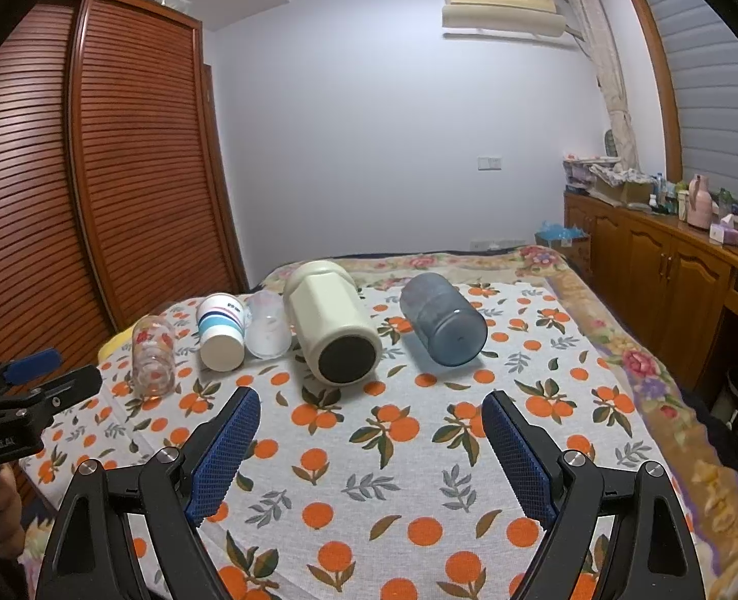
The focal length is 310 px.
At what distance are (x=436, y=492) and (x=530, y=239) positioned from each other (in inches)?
90.51

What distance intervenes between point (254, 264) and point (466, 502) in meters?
2.52

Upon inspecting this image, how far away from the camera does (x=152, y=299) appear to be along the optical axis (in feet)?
2.89

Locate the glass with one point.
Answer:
[151, 355]

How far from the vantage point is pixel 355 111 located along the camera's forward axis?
1.87 metres

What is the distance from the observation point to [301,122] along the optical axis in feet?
6.35

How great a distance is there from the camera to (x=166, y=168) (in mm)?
927

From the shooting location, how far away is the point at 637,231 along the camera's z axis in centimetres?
110.0

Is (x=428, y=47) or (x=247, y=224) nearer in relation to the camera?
(x=428, y=47)

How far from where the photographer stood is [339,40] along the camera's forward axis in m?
1.64

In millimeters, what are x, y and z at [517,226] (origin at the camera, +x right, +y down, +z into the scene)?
(1077, -537, 2059)

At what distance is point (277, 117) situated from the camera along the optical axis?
193.0 centimetres

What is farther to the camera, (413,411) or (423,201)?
(423,201)

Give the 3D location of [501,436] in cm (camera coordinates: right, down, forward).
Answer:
(4.4, 4.5, 9.0)

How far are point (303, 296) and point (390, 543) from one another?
238 mm

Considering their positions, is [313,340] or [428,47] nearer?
[313,340]

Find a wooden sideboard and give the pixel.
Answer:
(685, 279)

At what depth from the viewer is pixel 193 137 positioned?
1064 millimetres

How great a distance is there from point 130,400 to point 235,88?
244.5cm
